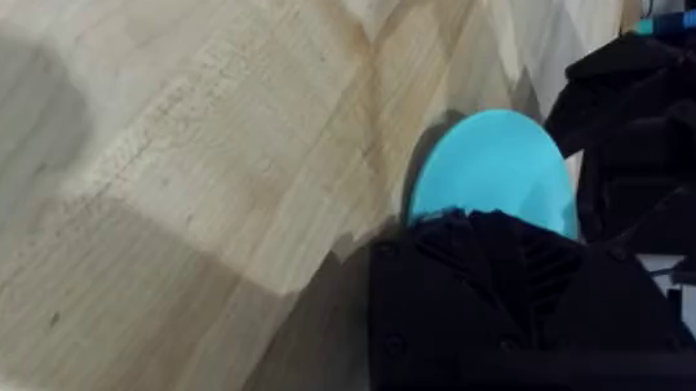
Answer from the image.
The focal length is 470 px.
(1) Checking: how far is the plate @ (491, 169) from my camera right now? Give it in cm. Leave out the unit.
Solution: 20.9
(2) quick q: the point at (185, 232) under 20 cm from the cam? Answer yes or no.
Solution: Yes.
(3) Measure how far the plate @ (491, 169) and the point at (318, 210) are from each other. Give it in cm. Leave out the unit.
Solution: 9.4
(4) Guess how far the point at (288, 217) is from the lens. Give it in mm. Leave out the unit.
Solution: 143
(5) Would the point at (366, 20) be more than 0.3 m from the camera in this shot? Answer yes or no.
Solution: No.
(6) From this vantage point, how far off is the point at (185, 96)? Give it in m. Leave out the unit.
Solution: 0.116
